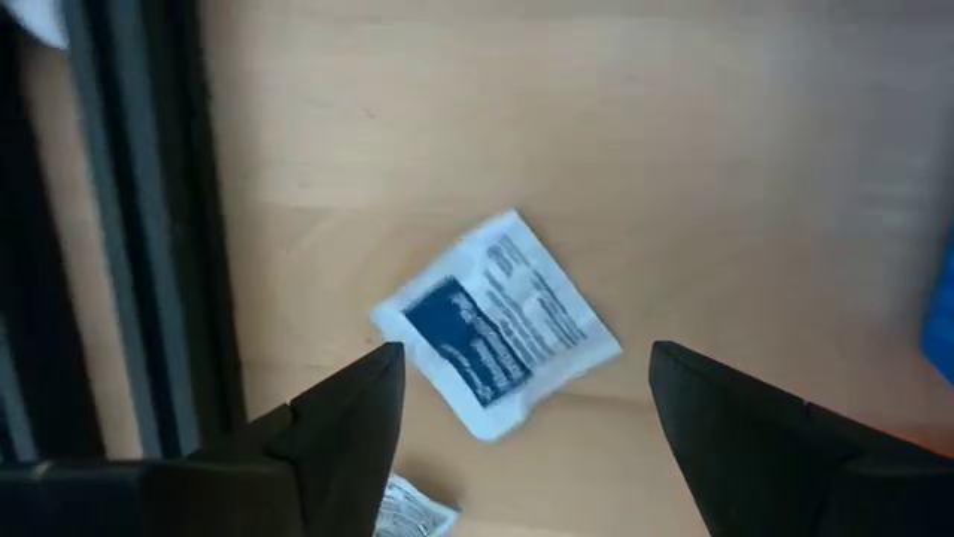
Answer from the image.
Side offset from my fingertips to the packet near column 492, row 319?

Left 0.7 cm

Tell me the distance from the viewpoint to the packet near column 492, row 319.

12.4 cm

